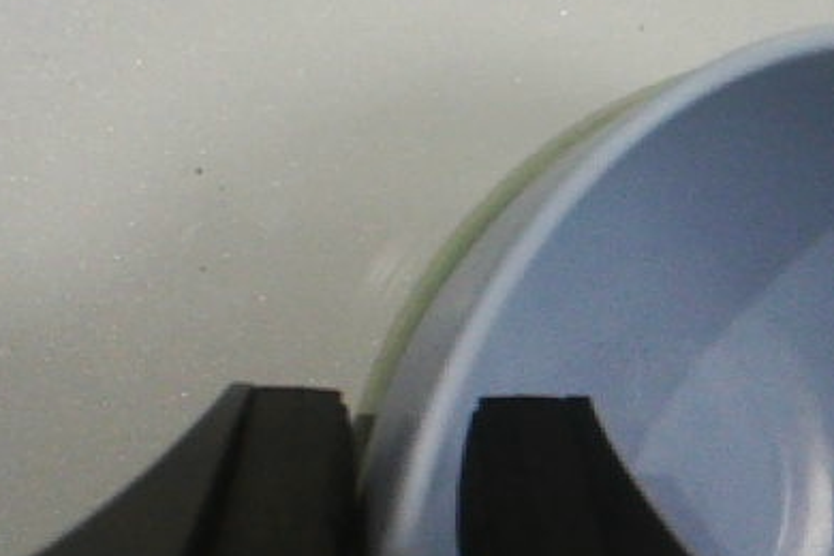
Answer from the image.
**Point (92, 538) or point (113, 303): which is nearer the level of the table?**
point (113, 303)

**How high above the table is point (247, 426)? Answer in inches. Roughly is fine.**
3 inches

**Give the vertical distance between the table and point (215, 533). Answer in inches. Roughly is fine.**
4 inches

